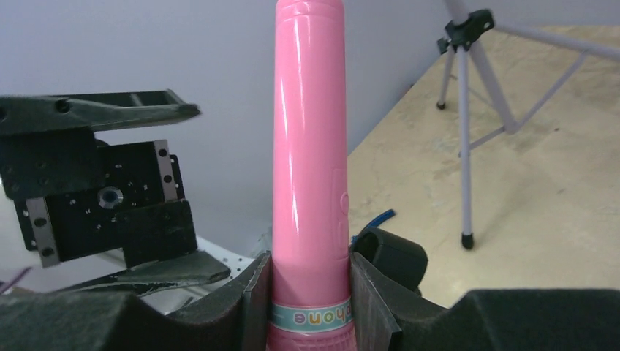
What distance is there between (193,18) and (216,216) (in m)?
0.464

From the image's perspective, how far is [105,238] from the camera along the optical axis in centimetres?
22.2

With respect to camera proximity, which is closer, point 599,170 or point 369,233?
point 369,233

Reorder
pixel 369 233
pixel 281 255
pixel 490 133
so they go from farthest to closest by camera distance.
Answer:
pixel 490 133 > pixel 369 233 > pixel 281 255

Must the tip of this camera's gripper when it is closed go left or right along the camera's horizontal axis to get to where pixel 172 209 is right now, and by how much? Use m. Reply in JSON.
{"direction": "left", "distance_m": 0.103}

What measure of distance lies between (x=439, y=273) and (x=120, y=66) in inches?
28.05

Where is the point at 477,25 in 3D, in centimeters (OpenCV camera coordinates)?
(21.1, -20.0, 40.9)

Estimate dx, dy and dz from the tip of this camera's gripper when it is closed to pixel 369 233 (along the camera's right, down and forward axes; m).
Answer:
(0.043, 0.005, 0.092)

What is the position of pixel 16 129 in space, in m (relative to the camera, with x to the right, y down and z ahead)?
(-0.169, -0.028, 0.177)

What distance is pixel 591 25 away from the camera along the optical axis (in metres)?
0.598

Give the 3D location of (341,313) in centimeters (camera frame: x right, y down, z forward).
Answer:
(1.0, 5.3, 12.4)

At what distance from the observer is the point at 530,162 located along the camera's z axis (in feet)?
1.733

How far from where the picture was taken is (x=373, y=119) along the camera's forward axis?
88.6 cm

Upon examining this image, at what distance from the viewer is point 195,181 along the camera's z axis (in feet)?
2.537

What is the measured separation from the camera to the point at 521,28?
41.9 cm

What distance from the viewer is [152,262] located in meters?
0.219

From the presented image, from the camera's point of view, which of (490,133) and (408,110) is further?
(408,110)

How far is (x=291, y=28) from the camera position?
13.4cm

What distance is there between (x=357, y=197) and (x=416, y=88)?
1.124 ft

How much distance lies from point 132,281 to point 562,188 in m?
0.563

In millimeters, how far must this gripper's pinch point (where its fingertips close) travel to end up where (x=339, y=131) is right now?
59

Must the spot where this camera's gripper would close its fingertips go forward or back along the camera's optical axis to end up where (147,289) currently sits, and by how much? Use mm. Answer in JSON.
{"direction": "forward", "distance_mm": 42}

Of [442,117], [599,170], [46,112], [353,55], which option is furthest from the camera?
[353,55]

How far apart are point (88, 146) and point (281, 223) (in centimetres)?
15.5

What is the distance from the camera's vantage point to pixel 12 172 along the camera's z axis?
0.609 feet

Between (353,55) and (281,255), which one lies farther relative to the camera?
(353,55)

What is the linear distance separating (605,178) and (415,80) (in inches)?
21.23
